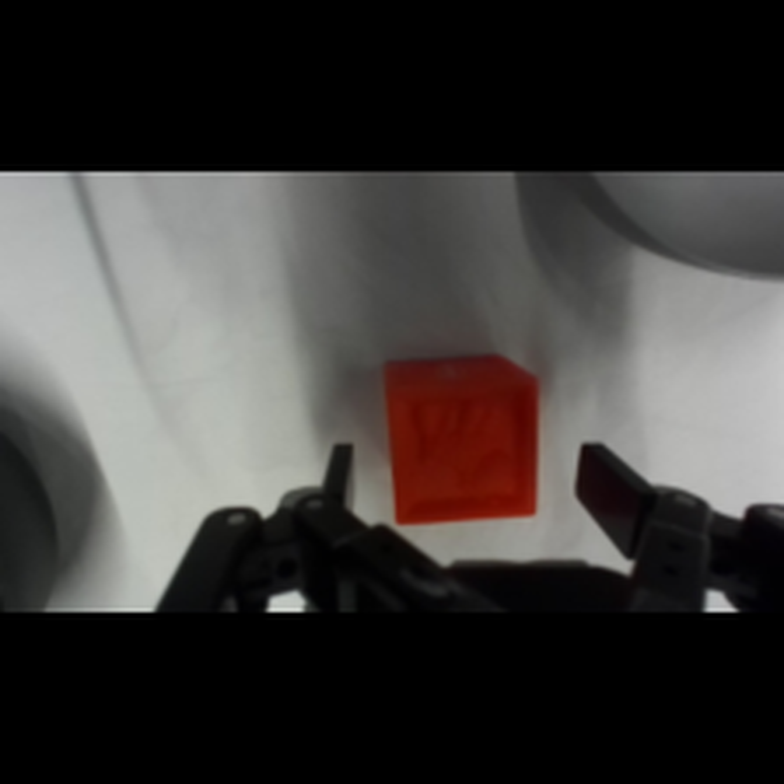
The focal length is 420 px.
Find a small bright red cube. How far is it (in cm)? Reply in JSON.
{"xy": [463, 435], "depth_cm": 15.5}
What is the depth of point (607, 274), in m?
0.188
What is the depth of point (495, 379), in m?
0.157
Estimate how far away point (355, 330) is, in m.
0.195
